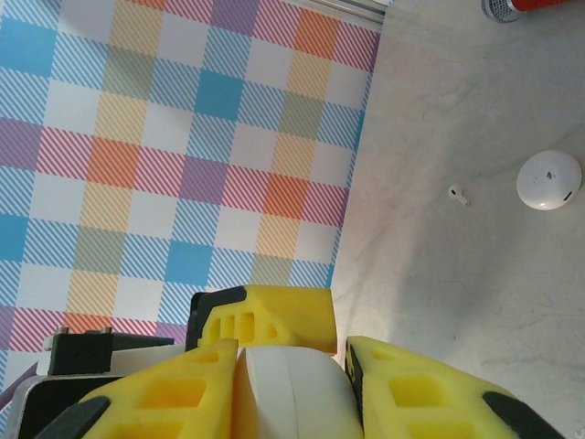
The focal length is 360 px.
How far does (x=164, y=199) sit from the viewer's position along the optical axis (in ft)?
2.377

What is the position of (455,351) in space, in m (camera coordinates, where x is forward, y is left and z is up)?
(0.381, -0.179, -0.140)

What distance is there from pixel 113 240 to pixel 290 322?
0.694m

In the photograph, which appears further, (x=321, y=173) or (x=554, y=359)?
(x=321, y=173)

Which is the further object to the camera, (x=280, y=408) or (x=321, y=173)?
(x=321, y=173)

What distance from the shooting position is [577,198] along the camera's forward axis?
283 mm

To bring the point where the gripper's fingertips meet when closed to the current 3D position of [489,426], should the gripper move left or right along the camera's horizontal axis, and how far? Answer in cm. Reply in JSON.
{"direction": "right", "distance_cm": 2.9}

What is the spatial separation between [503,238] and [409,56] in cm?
38.3

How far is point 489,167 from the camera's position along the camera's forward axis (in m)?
0.379

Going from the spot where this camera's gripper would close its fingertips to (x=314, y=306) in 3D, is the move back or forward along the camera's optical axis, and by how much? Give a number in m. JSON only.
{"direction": "forward", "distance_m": 0.027}

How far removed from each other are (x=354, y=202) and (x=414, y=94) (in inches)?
9.14

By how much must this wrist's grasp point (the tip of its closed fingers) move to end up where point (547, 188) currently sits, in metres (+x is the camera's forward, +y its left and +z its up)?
(0.194, -0.208, 0.061)

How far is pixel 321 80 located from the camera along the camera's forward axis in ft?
2.530

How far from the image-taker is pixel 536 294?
0.302 metres

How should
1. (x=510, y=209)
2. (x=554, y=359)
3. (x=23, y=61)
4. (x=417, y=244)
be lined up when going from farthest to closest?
(x=23, y=61) → (x=417, y=244) → (x=510, y=209) → (x=554, y=359)

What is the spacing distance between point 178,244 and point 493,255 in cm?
57.6

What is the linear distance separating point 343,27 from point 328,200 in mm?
374

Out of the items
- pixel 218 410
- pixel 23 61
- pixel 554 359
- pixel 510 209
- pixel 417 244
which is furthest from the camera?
pixel 23 61

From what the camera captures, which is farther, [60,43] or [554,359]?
[60,43]

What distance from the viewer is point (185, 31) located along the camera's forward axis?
0.704 meters

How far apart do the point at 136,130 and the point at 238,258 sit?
327 mm

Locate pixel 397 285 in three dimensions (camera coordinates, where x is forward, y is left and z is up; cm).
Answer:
(51.0, -15.5, -9.3)

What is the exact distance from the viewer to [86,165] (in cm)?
68.9

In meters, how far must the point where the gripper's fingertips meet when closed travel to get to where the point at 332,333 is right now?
0.022

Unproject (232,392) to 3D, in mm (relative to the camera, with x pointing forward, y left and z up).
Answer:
(71, 11, -34)

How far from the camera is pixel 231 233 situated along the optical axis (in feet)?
2.490

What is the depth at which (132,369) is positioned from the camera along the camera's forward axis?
6.46 inches
